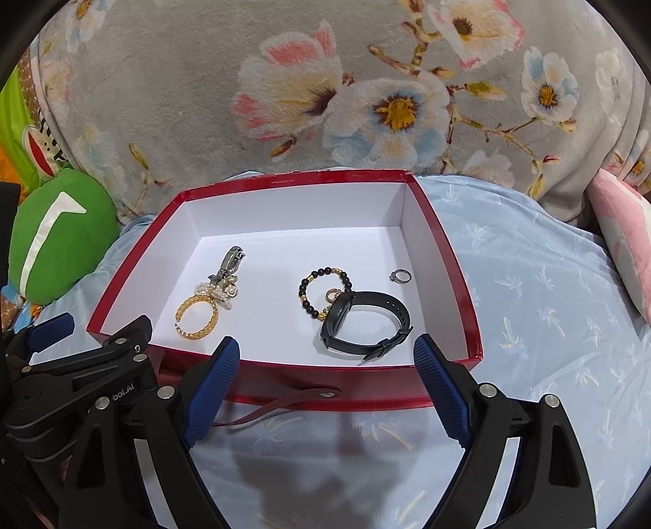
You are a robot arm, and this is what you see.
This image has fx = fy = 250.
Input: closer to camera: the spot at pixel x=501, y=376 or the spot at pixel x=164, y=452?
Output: The spot at pixel x=164, y=452.
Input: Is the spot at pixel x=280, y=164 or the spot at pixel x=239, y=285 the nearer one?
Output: The spot at pixel x=239, y=285.
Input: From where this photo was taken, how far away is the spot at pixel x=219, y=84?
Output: 27.6 cm.
